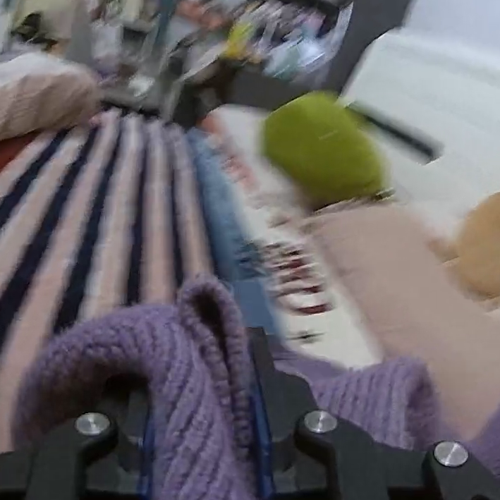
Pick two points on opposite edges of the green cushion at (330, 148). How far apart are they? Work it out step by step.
True size: about 22.6 cm
Endpoints: (283, 172), (365, 132)
Apparent size = sqrt((365 - 283)^2 + (172 - 132)^2) = 91 px
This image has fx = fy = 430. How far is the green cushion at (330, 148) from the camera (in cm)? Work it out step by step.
Distance from the camera = focal length * true size / apparent size = 430 * 22.6 / 91 = 106.8 cm
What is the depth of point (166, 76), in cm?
279.3
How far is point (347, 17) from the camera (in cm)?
151.3
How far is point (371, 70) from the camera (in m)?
1.475
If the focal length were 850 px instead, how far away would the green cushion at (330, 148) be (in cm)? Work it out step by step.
Distance from the camera = focal length * true size / apparent size = 850 * 22.6 / 91 = 211.1 cm
